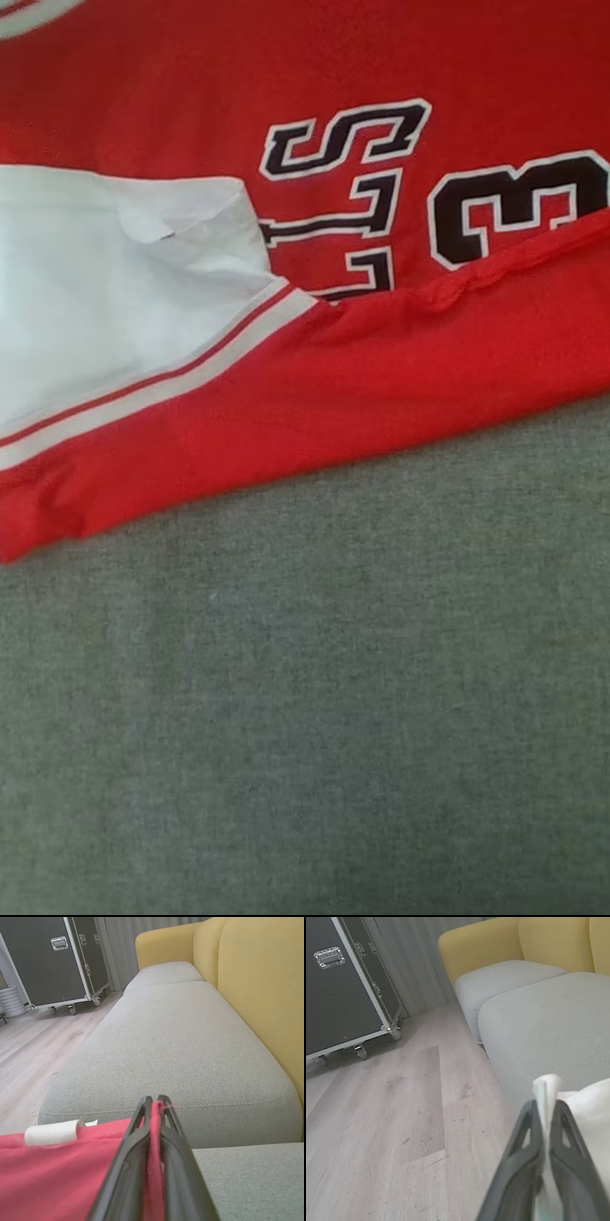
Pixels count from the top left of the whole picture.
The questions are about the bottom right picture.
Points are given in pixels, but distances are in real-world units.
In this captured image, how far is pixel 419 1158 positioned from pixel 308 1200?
38.0 cm

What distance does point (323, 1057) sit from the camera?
2.633 m

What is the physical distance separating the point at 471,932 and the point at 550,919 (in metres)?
0.890

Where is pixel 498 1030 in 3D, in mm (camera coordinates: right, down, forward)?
(129, -123, 966)

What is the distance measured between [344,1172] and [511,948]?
6.460 feet

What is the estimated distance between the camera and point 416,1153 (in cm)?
111.9

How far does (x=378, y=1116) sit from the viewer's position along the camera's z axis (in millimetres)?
1496

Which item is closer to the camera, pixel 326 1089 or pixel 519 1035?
pixel 519 1035

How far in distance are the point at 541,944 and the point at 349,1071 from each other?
1.525 metres

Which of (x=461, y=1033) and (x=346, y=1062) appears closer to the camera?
(x=461, y=1033)

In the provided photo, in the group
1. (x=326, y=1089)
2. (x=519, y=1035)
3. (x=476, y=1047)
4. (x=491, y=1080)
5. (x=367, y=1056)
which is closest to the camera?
(x=519, y=1035)

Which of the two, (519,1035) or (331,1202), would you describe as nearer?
(519,1035)

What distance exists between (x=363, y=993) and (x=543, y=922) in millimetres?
1267

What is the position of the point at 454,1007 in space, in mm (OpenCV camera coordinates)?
(-20, -596, 3057)

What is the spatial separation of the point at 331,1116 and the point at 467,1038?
2.964 ft

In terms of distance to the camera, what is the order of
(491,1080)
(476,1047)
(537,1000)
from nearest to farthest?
(537,1000) < (491,1080) < (476,1047)

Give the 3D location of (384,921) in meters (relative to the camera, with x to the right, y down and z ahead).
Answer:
(-0.661, -1.378, 3.135)

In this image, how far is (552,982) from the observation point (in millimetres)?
1197

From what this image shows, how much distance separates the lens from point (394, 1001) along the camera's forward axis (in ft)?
9.559

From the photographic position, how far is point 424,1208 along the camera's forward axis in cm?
86.8

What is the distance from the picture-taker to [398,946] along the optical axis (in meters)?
3.209

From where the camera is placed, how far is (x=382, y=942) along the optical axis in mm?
3196

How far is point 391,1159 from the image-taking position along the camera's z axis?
3.761 ft
